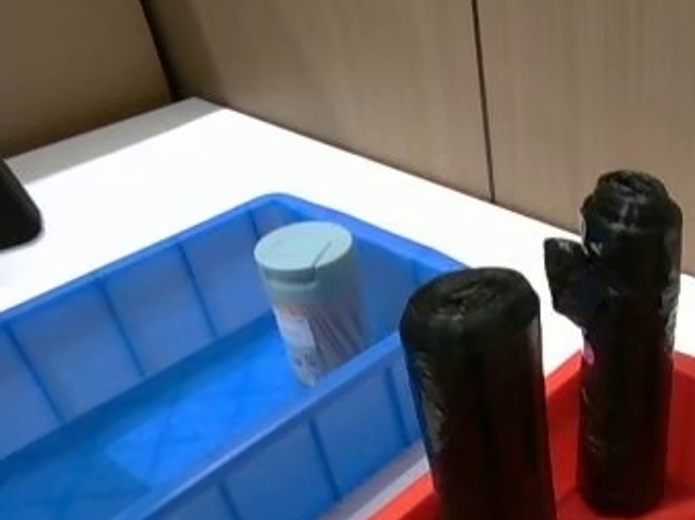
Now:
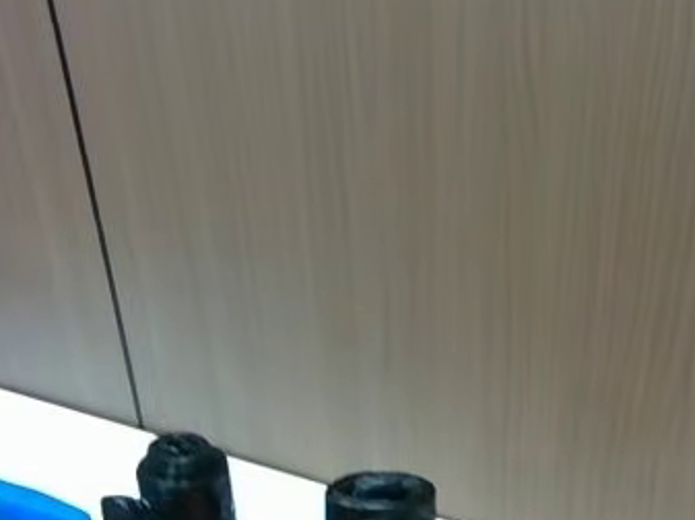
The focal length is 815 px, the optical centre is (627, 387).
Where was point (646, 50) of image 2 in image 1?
out of view
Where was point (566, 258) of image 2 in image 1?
out of view
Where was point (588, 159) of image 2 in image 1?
out of view
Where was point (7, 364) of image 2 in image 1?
[376, 127]
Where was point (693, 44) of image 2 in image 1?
out of view
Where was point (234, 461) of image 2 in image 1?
hidden
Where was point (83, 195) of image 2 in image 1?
out of view
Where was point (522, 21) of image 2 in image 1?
out of view
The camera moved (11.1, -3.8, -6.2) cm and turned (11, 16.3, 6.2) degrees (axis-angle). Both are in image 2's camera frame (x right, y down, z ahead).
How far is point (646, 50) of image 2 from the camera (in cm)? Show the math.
In image 1: out of view, so can't triangulate
Depth by eye ~ 41.7 cm
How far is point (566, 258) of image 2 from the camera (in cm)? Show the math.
In image 1: out of view, so can't triangulate
Depth by eye ~ 48.2 cm
